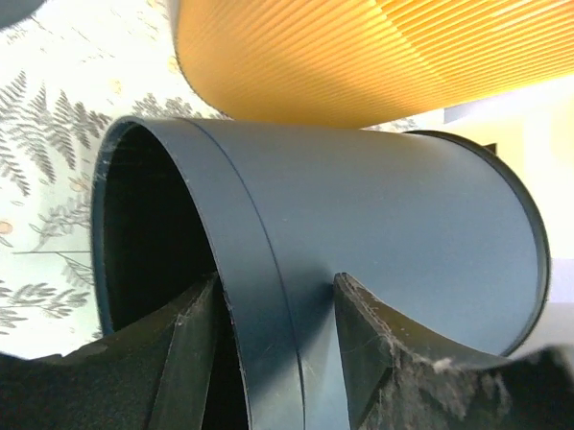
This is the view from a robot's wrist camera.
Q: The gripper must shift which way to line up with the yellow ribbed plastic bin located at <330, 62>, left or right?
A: right
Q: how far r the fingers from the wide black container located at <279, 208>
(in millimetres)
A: around 30 millimetres
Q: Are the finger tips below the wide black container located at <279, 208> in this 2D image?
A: yes
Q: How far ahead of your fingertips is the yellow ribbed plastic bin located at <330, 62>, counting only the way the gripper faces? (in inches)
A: around 6.6 inches
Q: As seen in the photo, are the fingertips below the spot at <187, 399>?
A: no
